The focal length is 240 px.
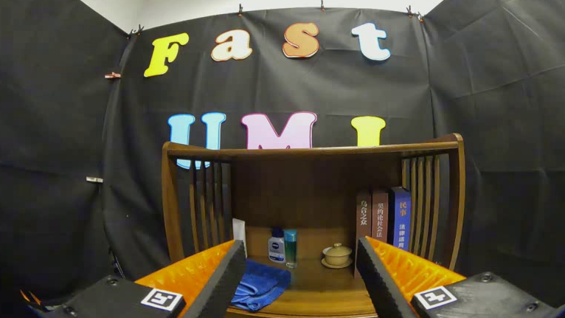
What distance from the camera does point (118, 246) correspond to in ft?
3.487

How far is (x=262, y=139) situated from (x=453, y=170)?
2.767 ft

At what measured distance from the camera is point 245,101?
1139 mm

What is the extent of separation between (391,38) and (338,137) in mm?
765

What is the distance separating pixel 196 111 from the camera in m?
1.155

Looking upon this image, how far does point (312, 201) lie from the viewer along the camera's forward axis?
0.711 meters

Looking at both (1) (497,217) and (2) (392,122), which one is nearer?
(1) (497,217)

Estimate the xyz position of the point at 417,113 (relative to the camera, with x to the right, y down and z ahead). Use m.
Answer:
(0.645, -0.240, 1.014)

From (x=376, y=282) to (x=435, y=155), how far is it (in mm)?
438

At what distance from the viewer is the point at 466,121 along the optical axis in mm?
831

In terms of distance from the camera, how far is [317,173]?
2.346ft

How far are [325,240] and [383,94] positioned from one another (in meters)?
0.819

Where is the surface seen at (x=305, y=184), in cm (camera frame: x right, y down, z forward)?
(6.9, 8.7, 72.0)

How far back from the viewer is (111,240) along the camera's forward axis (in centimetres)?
104.0

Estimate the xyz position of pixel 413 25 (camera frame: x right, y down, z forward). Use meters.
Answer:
(0.793, -0.931, 1.100)

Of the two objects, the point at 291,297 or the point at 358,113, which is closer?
the point at 291,297

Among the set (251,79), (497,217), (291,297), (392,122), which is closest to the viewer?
(291,297)

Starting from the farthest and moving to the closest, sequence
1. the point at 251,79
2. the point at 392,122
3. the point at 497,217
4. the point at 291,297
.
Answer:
1. the point at 251,79
2. the point at 392,122
3. the point at 497,217
4. the point at 291,297

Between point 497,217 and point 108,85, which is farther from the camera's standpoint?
point 108,85

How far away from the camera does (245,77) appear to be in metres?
1.168

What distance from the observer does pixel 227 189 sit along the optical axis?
28.55 inches

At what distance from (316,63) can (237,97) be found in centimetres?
45.0

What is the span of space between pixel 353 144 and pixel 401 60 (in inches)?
24.48
